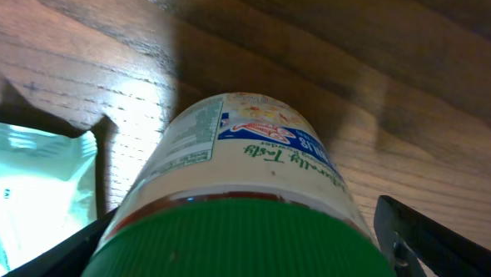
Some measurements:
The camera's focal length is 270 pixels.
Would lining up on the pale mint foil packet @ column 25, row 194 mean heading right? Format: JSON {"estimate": false}
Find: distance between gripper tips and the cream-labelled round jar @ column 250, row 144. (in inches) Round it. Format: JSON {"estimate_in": 2}
